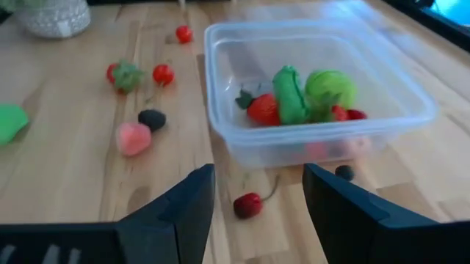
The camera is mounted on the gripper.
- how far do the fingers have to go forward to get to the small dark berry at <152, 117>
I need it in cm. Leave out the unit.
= 12.6
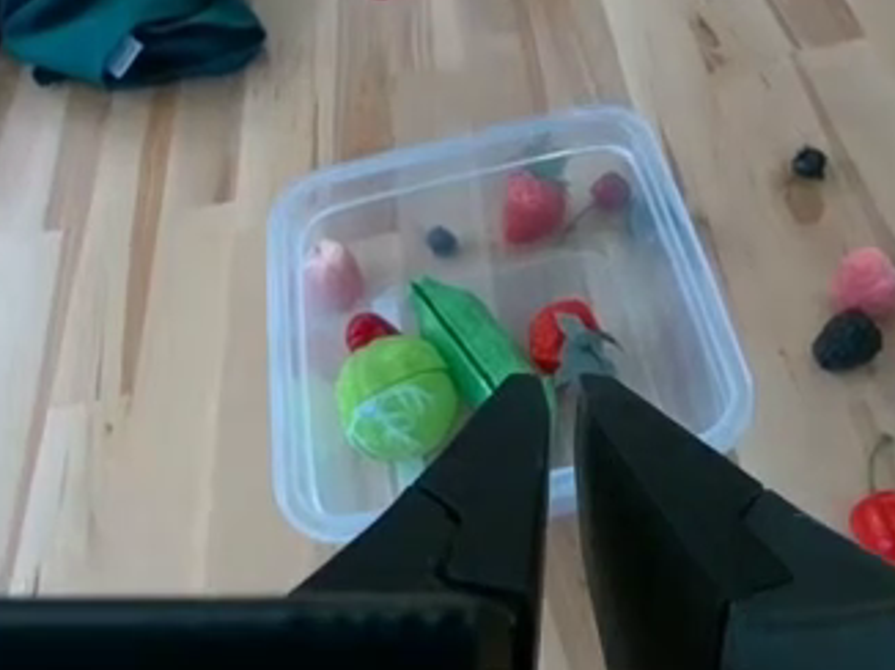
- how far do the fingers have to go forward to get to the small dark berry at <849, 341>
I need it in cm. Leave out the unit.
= 23.9
